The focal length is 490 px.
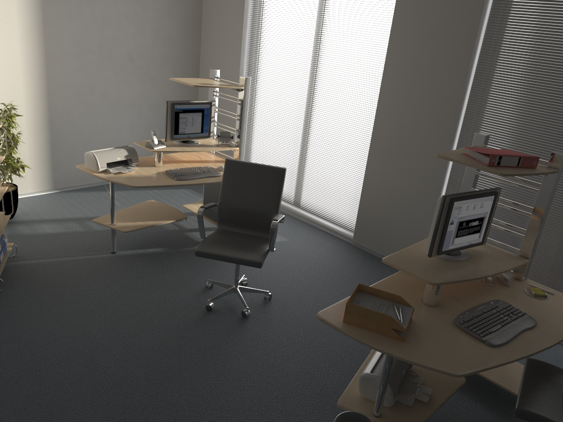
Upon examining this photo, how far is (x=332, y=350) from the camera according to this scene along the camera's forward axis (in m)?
3.41

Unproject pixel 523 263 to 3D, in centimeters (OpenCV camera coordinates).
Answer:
(148, 32, 297)

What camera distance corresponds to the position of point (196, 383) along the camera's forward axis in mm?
2962

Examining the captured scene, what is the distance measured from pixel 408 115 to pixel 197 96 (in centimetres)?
318

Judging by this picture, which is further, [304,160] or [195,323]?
[304,160]

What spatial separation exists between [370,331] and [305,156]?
11.3 ft

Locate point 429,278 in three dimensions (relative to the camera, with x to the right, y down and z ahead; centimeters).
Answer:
(80, 37, 264)

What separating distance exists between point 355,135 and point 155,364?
295 centimetres

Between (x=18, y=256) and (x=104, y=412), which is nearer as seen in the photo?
(x=104, y=412)

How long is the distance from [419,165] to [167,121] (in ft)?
7.61

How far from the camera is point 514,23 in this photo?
12.1 ft

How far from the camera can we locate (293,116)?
221 inches

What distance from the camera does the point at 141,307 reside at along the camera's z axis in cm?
363

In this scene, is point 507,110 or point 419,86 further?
point 419,86

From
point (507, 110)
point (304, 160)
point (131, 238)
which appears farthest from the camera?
point (304, 160)

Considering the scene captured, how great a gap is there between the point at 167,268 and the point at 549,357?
3.09 meters

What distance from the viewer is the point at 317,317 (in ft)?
8.10

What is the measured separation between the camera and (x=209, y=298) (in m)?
3.85

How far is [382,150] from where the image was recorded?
15.3 feet

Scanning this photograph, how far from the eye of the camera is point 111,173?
413 cm

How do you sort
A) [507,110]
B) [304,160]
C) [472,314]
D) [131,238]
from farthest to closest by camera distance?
[304,160] → [131,238] → [507,110] → [472,314]

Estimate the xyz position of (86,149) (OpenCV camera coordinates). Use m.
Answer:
(-2.27, -0.72, 5.66)

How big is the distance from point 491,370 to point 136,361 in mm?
2285
